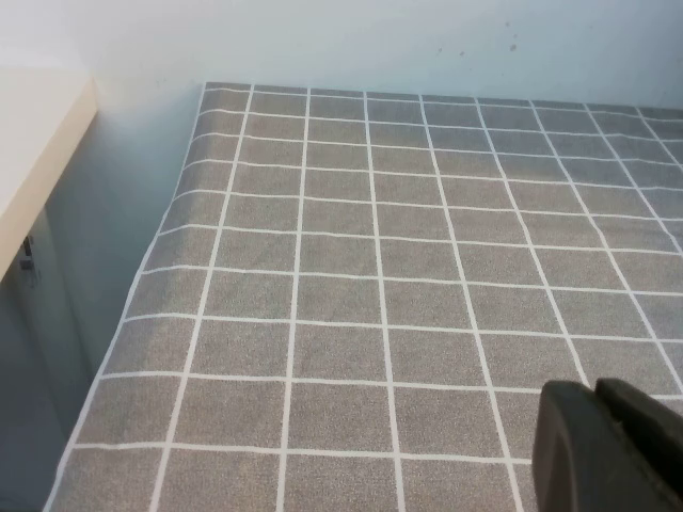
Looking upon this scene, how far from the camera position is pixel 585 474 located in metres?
0.080

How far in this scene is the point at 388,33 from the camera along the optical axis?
575 mm

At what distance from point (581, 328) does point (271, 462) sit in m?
0.206

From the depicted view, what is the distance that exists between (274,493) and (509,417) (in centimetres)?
12.5

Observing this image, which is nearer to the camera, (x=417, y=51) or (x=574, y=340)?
(x=574, y=340)

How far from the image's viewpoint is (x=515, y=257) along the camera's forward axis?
1.465 feet

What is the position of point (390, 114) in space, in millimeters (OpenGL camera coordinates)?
(48, 138, -593)

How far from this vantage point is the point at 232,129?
1.797ft

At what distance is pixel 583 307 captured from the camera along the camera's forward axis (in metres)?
0.406

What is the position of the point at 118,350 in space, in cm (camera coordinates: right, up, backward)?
(-11.6, -4.6, -34.3)

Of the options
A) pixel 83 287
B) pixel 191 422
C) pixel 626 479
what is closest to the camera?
pixel 626 479

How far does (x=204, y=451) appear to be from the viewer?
0.977 ft

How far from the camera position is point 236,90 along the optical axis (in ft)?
1.997

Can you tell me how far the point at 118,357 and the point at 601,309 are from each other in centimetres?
28.7

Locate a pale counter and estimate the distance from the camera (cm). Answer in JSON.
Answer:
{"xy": [32, 139], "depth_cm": 49.1}

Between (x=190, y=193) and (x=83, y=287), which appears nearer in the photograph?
(x=190, y=193)

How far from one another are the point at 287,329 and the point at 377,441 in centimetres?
8.7

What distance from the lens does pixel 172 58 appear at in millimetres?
584
